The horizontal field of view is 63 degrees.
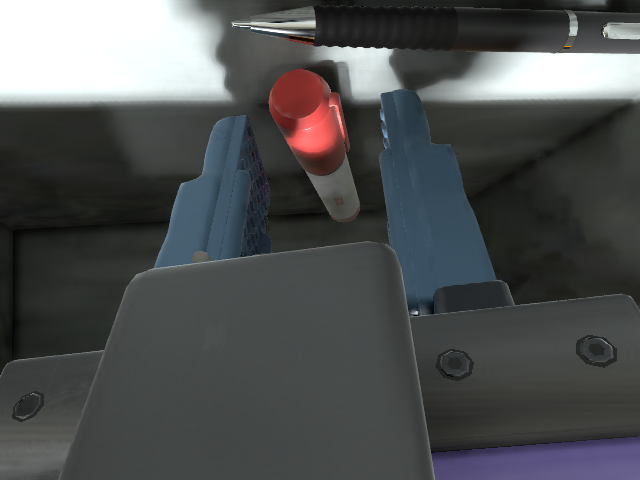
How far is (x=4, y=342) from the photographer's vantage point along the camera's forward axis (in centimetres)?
25.9

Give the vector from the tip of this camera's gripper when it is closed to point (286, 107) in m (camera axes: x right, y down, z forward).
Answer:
(-0.010, -0.007, -0.014)

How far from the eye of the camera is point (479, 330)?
0.07 meters

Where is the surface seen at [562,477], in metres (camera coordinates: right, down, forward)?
(0.026, 0.025, 0.056)

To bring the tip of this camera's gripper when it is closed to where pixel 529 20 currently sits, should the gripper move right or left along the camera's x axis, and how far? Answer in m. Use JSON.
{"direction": "right", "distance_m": 0.050}

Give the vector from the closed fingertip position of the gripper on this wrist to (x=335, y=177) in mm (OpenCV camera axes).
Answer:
(5, 5, 39)

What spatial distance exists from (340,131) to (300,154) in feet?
0.05

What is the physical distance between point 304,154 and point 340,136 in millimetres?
14

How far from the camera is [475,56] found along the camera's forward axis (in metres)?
0.15

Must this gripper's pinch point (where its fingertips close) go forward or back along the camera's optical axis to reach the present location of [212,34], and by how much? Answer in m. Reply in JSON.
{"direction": "back", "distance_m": 0.029}

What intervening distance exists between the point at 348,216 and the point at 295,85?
0.409ft

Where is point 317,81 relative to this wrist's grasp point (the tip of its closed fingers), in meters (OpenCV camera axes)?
(-0.001, -0.014, -0.014)

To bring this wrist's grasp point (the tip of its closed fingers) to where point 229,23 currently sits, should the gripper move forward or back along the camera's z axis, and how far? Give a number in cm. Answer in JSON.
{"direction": "back", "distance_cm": 3.3}

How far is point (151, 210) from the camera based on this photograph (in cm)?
27.2

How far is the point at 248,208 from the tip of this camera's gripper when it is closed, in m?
0.04

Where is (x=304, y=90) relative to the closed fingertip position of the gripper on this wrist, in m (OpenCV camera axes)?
(-0.005, -0.012, -0.014)

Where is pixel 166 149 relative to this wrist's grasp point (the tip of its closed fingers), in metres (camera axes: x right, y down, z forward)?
(-0.058, -0.005, 0.038)

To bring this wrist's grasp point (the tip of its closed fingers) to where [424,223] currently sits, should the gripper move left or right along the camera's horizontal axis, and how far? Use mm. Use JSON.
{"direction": "right", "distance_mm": 20}

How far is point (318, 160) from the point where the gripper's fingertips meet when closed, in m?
0.01

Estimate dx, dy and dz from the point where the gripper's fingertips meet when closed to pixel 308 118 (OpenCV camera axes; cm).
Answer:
(-0.3, -0.4, -1.5)
